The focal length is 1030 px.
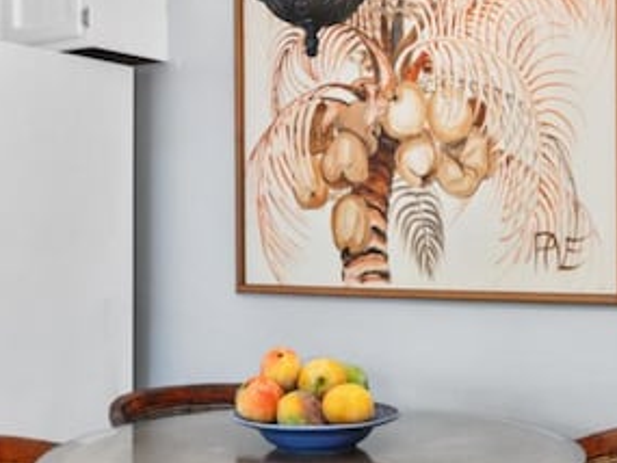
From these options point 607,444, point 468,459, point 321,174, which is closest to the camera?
point 468,459

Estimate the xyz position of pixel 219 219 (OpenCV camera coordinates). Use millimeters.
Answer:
(-280, -37, 3240)

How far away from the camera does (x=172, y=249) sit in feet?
11.0

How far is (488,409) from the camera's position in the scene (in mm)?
2789

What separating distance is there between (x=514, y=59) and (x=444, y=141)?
10.6 inches

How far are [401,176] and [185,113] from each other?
827 mm

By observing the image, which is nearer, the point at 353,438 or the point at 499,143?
the point at 353,438

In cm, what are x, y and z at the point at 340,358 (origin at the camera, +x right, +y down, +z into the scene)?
(9, 37, 300)

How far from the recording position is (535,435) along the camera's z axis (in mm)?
2238

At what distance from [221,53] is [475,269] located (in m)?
1.06

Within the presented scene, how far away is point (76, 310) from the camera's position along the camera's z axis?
3.08m

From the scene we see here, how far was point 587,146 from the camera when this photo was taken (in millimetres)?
2645

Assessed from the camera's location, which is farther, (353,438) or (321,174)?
(321,174)

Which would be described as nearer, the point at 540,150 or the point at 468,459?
the point at 468,459

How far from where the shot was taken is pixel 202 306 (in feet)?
10.7

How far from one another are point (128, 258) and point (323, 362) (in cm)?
134

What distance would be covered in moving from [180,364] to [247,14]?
3.68 ft

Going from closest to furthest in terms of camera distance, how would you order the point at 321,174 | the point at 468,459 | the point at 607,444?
1. the point at 468,459
2. the point at 607,444
3. the point at 321,174

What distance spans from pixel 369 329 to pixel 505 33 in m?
0.88

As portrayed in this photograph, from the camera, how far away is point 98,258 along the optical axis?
10.4 ft

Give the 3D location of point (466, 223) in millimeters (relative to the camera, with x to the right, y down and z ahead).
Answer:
(411, -18, 2789)

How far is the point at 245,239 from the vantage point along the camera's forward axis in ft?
10.3

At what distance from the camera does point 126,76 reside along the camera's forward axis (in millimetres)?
3302
